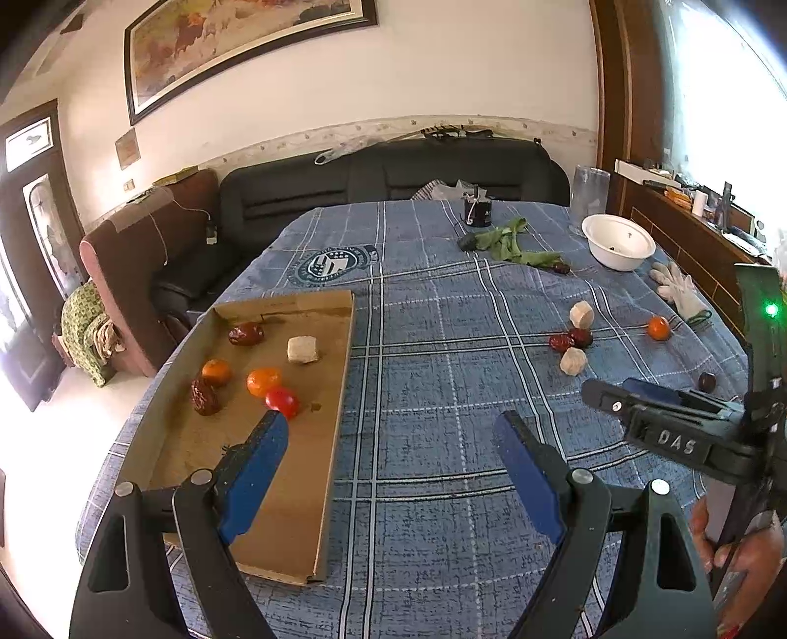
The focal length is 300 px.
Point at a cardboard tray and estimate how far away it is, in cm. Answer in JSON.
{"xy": [304, 472], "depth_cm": 21.7}
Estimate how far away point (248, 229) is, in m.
1.43
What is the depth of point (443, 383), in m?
0.28
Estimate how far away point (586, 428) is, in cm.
22.1
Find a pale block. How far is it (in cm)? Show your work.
Pixel: (302, 349)
Edges: (286, 352), (317, 348)
Size in pixels = sqrt((317 - 286)^2 + (352 - 348)^2) = 31 px
Actual size: about 3.3 cm
Depth = focal length * actual size / size in pixels = 300 * 3.3 / 31 = 31.9 cm
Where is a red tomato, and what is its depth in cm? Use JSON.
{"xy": [281, 401], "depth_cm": 24.5}
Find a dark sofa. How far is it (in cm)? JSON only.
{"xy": [383, 182], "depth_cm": 127.7}
